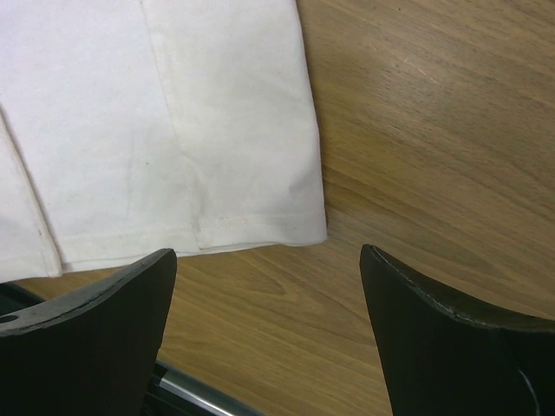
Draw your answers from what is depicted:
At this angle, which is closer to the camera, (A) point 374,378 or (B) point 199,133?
(B) point 199,133

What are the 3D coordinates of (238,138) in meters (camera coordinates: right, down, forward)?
(-0.023, -0.042, 0.199)

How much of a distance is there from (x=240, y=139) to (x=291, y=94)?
3.9cm

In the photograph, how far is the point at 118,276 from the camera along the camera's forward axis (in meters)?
0.107

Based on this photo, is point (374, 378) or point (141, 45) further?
point (374, 378)

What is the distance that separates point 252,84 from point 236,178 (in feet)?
0.181

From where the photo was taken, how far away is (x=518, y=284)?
198 mm

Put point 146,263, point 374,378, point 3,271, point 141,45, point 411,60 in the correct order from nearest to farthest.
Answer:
point 146,263, point 411,60, point 141,45, point 374,378, point 3,271

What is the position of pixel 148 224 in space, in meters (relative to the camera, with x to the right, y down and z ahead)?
(-0.089, 0.010, 0.233)

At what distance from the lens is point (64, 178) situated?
234mm

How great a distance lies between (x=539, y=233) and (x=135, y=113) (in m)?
0.242

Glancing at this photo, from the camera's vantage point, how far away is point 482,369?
0.060 metres

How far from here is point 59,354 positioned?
7.1cm

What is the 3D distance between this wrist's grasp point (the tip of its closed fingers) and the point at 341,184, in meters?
0.072

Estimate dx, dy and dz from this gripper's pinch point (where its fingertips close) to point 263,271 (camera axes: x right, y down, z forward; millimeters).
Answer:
(-5, 22, 80)

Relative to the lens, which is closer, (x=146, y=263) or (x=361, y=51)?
(x=146, y=263)

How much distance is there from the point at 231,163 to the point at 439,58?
0.404 ft

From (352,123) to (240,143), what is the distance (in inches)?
2.53

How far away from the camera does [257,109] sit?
19.0 cm

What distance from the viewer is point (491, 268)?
0.198 metres

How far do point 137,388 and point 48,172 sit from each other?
7.50 inches

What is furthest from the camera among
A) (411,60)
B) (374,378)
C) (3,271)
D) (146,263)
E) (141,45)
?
(3,271)

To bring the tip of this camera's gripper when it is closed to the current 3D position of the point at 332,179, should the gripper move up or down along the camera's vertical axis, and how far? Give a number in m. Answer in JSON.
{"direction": "up", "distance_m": 0.037}

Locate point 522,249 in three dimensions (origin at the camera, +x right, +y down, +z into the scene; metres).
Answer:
(0.137, 0.022, 0.190)

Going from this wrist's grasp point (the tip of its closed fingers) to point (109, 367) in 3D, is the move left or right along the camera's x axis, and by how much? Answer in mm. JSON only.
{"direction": "left", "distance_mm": 40}

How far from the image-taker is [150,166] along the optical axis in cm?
21.8

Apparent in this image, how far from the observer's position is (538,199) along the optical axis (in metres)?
0.180
